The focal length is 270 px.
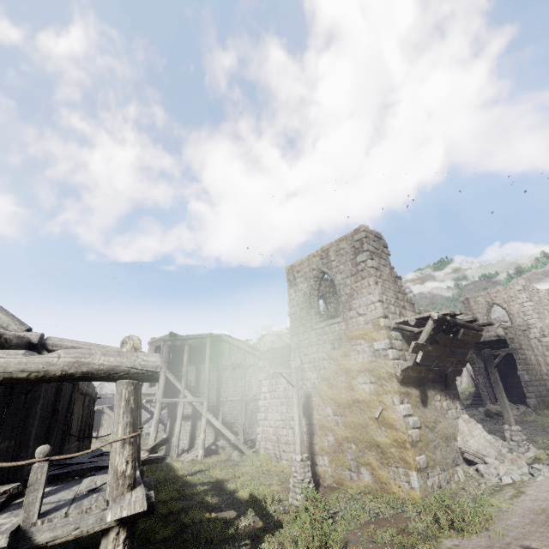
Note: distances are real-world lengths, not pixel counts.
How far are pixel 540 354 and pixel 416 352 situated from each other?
23813mm

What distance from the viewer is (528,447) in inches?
501

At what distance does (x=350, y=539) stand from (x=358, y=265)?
10025mm

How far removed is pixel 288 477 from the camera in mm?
13859

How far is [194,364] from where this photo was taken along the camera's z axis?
90.0 ft

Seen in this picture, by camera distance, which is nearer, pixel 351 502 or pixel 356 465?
pixel 351 502

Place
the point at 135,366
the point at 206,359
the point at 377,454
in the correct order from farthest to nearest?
the point at 206,359 > the point at 377,454 > the point at 135,366

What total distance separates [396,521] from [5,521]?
383 inches

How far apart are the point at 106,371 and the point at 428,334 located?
11.0 metres

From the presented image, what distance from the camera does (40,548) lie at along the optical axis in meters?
3.76

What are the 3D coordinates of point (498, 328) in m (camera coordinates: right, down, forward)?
(30.39, 7.26, 37.19)

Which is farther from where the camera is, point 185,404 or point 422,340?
point 185,404

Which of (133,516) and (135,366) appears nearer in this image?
(133,516)

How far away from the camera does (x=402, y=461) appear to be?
9984mm

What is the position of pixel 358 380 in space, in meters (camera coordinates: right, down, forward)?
(3.72, 4.66, 12.08)

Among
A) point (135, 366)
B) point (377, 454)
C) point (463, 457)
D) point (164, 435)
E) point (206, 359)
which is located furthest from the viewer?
point (164, 435)

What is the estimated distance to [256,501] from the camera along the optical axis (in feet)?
37.9

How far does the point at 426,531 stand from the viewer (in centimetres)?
775

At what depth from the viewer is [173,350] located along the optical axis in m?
30.7

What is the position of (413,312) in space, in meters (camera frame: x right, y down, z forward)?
(7.06, 1.95, 13.99)

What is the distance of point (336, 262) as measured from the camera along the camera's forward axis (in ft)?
48.2

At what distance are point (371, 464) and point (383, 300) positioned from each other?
6612 millimetres

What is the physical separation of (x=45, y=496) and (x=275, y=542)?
280 inches
